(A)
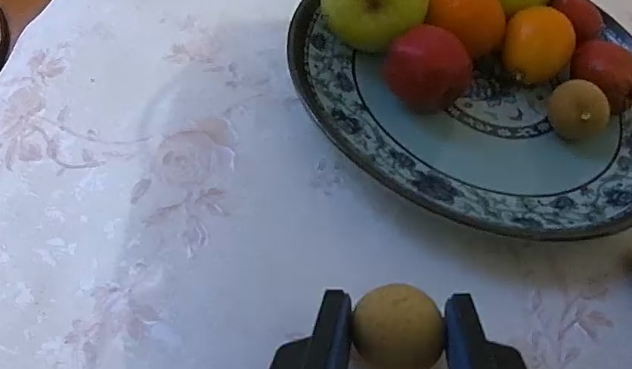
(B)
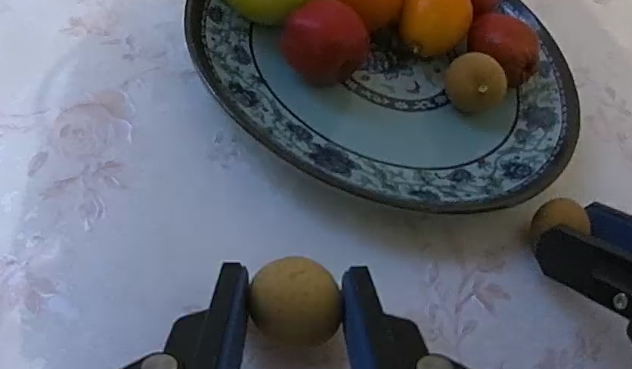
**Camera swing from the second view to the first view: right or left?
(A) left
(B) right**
(A)

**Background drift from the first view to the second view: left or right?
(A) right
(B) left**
(B)

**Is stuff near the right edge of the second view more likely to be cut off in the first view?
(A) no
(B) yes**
(B)

